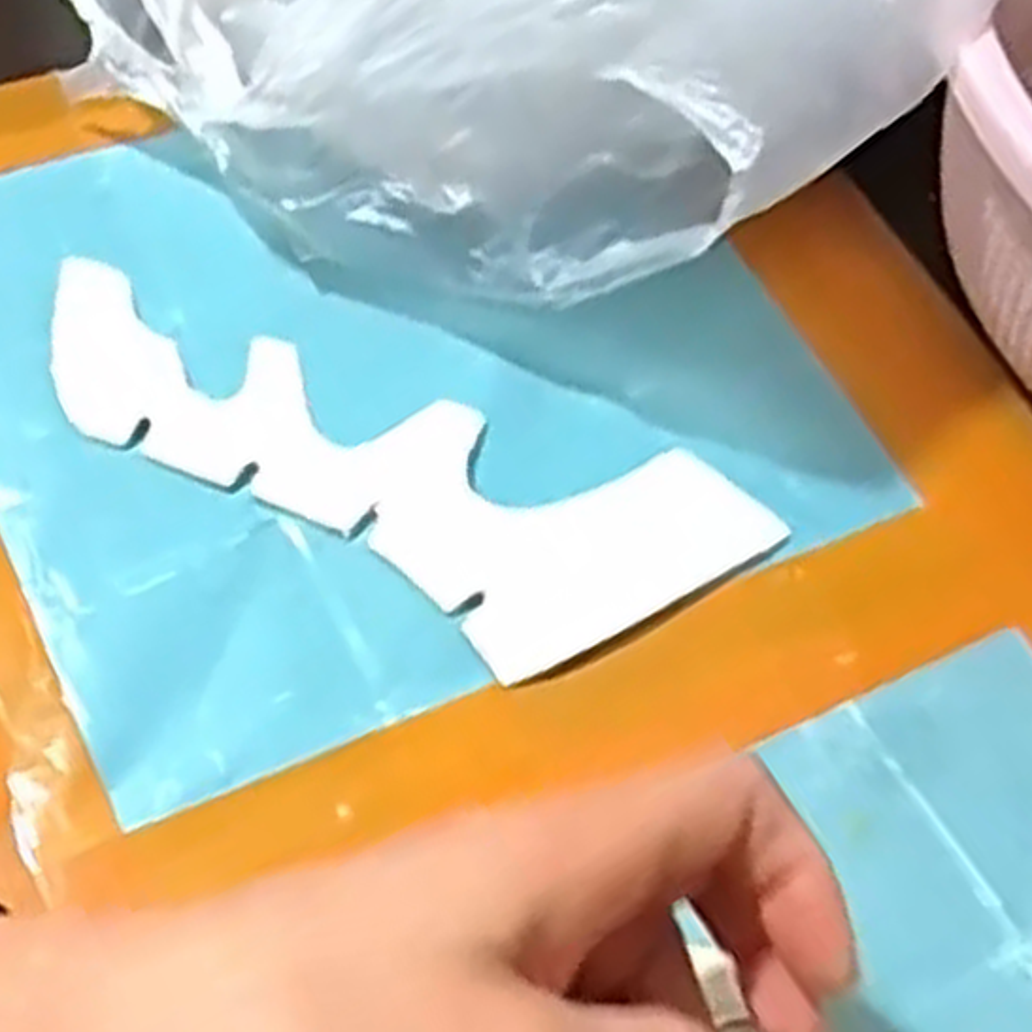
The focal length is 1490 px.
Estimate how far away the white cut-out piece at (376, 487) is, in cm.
41.5
